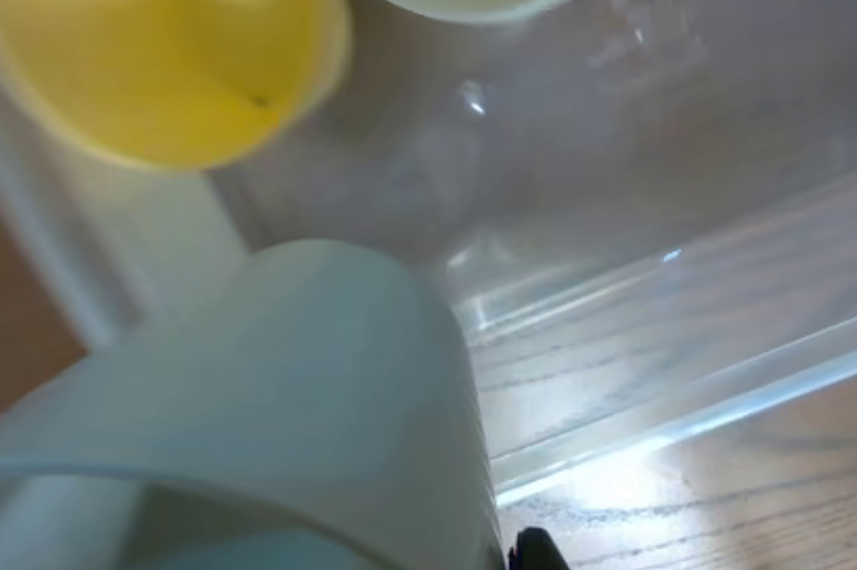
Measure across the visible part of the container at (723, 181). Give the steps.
True size ≈ 18.0 cm
Edges: (503, 26), (503, 499)
Size in the image = 499 − 26 = 473 px
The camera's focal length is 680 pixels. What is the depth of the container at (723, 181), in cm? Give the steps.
Distance = focal length × true size / size in the image = 680 × 18.0 / 473 = 25.9 cm
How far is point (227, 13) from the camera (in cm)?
21.3
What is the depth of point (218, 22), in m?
0.21
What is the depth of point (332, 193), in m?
0.24
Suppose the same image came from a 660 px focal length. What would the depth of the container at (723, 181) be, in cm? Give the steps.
Distance = focal length × true size / size in the image = 660 × 18.0 / 473 = 25.1 cm
